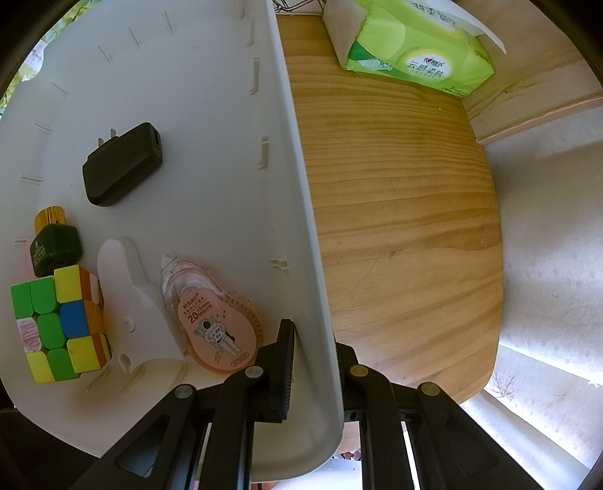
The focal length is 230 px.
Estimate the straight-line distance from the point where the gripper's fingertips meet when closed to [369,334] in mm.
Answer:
59

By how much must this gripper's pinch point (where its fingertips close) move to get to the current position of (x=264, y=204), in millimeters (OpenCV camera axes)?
(-25, -73, 7)

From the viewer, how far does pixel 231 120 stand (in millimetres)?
130

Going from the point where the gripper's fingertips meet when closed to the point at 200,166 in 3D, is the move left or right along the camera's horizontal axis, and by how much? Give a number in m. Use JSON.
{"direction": "left", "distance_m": 0.068}

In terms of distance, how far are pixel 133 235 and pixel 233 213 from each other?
0.240 ft

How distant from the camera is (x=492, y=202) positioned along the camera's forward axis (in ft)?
0.548

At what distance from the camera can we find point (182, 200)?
129 mm

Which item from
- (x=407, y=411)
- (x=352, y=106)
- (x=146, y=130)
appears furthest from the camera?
(x=352, y=106)

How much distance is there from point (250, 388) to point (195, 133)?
153mm

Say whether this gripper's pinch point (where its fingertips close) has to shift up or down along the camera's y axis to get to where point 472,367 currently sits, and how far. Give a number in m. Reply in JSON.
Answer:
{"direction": "down", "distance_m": 0.073}

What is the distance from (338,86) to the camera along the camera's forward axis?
0.140 m

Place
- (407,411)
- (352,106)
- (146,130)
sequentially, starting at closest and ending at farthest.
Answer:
(407,411), (146,130), (352,106)

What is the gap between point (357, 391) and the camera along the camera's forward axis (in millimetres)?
72

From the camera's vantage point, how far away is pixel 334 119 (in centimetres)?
14.2

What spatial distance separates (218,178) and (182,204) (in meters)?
0.028

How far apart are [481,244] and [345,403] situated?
7.60 inches

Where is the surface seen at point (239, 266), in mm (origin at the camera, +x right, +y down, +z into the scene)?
(-38, 0, 133)

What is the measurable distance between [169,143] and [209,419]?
16.0 cm

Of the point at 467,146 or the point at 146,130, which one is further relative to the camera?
the point at 467,146

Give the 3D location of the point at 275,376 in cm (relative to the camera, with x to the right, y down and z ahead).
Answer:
(-1.0, 4.0, 7.8)

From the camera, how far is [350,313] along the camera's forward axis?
15.9cm

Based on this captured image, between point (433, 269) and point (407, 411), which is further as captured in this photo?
point (433, 269)

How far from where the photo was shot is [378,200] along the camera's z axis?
5.96 inches

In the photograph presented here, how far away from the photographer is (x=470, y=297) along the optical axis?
0.570 feet

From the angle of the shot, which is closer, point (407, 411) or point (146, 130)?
point (407, 411)

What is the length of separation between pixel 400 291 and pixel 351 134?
0.391 ft

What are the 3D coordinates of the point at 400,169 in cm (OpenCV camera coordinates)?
(7.0, -7.1, 15.1)
